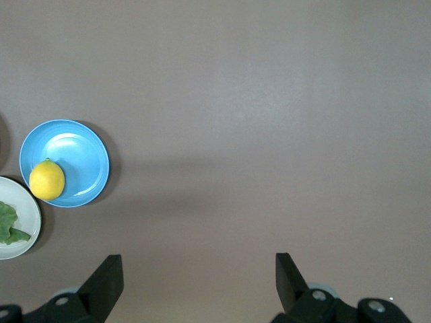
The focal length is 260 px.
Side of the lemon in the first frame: left.
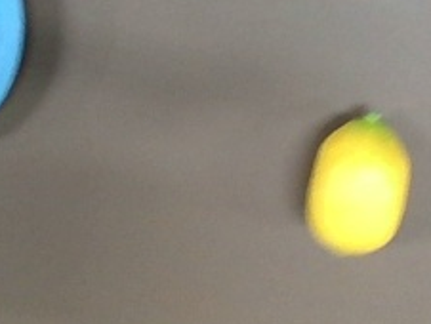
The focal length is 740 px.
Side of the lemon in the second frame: right.
